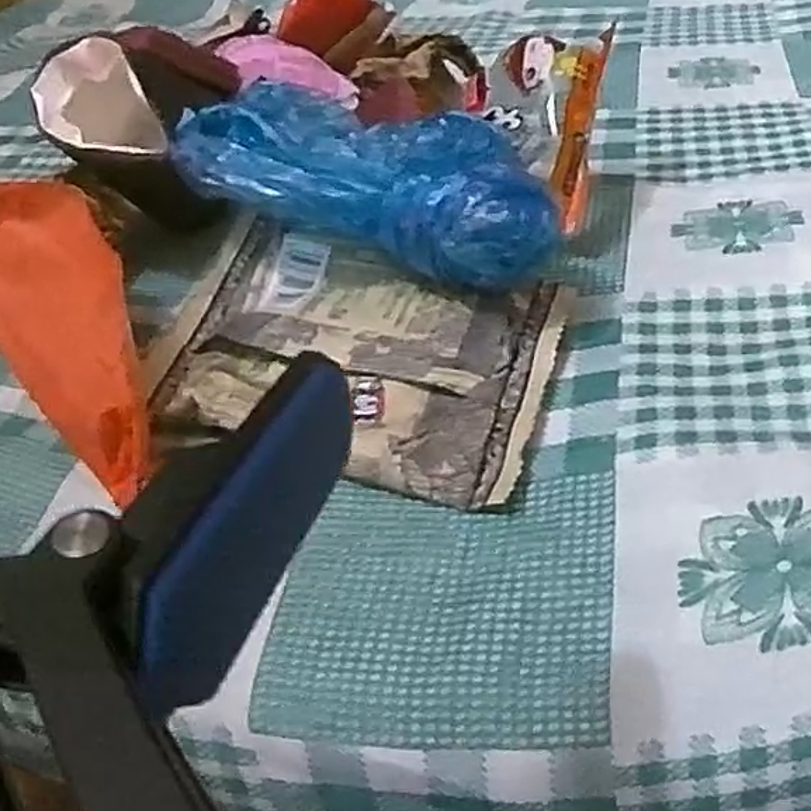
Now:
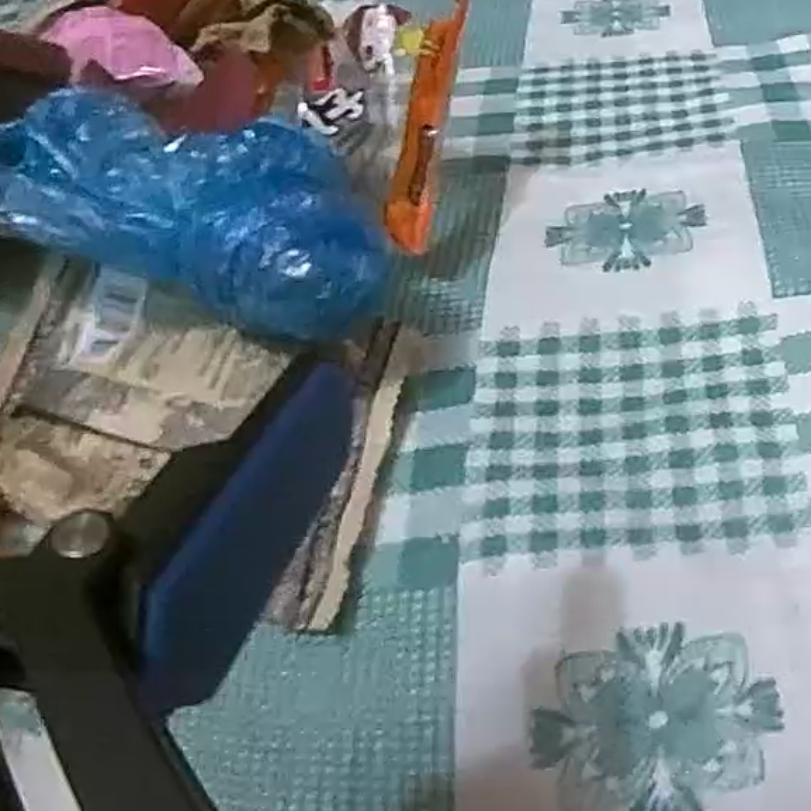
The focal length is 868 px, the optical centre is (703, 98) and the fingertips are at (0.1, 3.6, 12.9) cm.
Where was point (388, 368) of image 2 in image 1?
[550, 317]
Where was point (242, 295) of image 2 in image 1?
[441, 240]
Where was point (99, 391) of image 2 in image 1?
[289, 328]
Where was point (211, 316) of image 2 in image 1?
[394, 274]
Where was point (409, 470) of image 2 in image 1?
[570, 390]
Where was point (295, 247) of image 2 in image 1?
[494, 198]
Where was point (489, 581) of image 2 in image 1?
[642, 466]
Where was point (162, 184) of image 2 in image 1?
[360, 161]
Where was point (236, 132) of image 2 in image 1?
[429, 121]
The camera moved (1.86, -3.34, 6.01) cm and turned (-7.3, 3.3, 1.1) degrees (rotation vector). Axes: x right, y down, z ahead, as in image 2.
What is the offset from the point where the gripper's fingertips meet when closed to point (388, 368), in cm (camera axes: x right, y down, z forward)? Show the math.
In image 1: (550, 317)
Lens distortion: too large to triangulate
Depth by eye ≈ 20.1 cm
Right of the camera ≈ -7.9 cm
Down from the camera ≈ 6.8 cm
From the fingertips = (right, down, depth) - fingertips = (-7.9, 6.8, 20.1) - (0.1, 3.6, 12.9) = (-8.0, 3.2, 7.2) cm
Between the fingers? no
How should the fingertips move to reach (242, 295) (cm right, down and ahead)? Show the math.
In image 1: (441, 240)
Lens distortion: too large to triangulate
Depth by eye ≈ 17.6 cm
Right of the camera ≈ -10.6 cm
Down from the camera ≈ 4.5 cm
From the fingertips = (right, down, depth) - fingertips = (-10.6, 4.5, 17.6) - (0.1, 3.6, 12.9) = (-10.7, 0.9, 4.7) cm
Between the fingers? no
